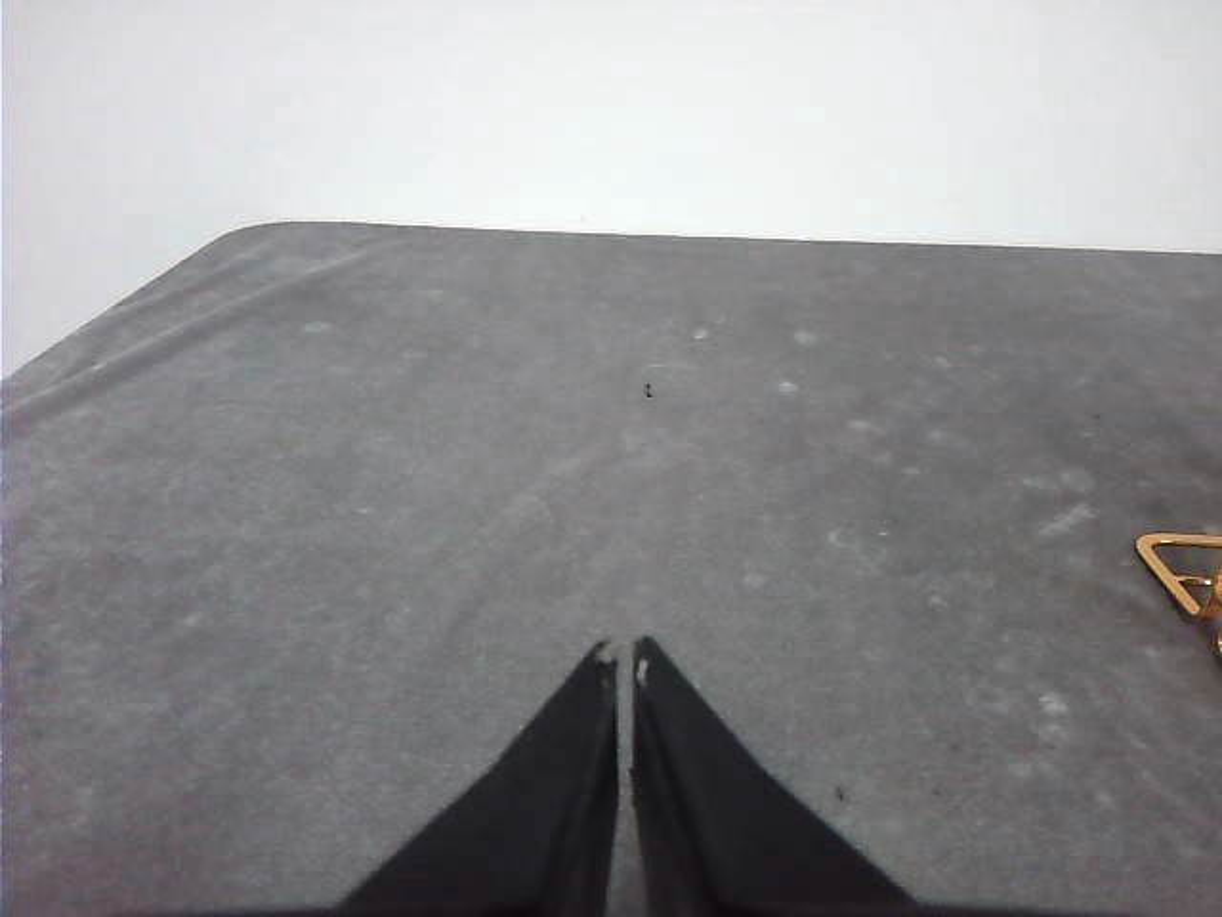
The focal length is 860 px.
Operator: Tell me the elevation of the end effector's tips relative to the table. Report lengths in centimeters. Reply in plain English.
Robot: The fingertips are 12.8 cm off the table.
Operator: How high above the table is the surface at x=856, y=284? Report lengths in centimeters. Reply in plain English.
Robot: Measured up from the table, the surface at x=856, y=284 is at 0.0 cm.
